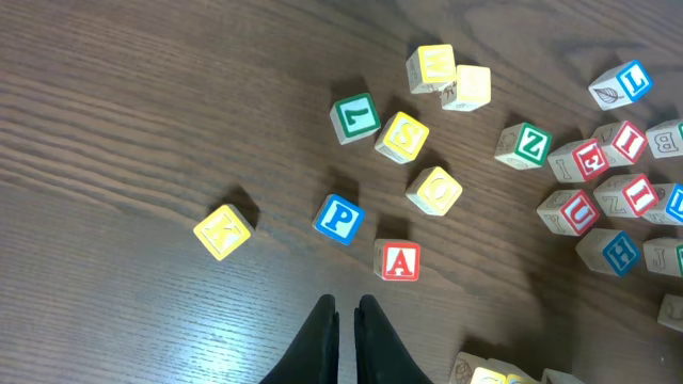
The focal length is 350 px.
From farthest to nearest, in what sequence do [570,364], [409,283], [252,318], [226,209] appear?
[570,364]
[409,283]
[252,318]
[226,209]

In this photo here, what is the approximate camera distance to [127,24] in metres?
0.273

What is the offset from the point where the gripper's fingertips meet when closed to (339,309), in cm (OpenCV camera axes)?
(-0.2, 6.6, 19.8)

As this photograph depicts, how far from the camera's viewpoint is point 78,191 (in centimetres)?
26.3

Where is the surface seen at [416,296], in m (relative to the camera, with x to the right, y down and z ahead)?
(0.064, 0.091, 0.304)

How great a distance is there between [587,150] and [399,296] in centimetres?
20.9

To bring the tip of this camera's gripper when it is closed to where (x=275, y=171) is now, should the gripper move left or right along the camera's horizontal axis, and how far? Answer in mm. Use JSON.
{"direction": "left", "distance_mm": 55}

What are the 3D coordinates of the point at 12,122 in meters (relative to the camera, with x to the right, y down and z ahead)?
(-0.248, -0.053, 0.257)

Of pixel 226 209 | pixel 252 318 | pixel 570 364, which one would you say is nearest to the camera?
pixel 226 209

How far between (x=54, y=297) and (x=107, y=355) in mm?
59

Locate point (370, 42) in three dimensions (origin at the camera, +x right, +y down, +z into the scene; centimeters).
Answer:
(2.4, -13.2, 30.4)

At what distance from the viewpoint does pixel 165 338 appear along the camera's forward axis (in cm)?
27.0

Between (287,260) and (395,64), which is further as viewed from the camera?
(395,64)

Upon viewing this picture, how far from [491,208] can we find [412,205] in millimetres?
76

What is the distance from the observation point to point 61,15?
0.870 ft

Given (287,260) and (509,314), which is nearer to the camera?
(287,260)

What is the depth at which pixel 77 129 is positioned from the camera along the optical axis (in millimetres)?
264

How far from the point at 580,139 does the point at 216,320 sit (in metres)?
0.372

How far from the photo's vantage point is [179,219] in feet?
0.900

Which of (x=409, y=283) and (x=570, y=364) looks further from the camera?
(x=570, y=364)

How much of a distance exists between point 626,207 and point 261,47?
1.158 ft

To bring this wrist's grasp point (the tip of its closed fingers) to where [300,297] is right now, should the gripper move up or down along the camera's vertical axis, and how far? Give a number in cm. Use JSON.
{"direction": "down", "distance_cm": 5.3}

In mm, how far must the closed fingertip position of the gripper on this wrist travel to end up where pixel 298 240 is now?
197

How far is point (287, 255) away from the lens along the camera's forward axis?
28.7 cm

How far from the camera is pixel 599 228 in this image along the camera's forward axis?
1.101ft

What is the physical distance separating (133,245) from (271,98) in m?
0.160

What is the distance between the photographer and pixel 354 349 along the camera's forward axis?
0.964ft
